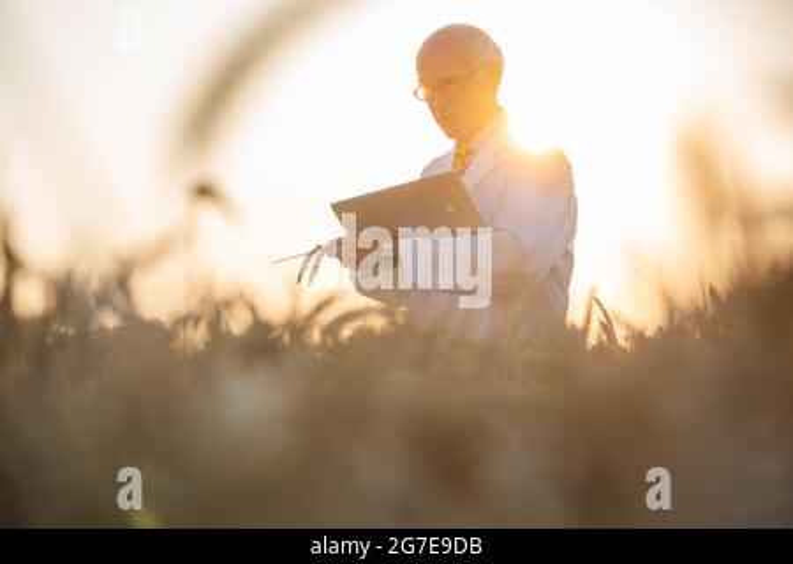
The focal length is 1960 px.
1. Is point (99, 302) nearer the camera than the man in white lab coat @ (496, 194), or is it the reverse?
point (99, 302)
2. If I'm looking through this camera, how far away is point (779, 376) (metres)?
2.13m
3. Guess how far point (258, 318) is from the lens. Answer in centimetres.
220cm
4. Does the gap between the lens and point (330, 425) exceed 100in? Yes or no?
no
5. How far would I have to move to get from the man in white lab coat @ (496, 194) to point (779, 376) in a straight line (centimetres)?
231cm
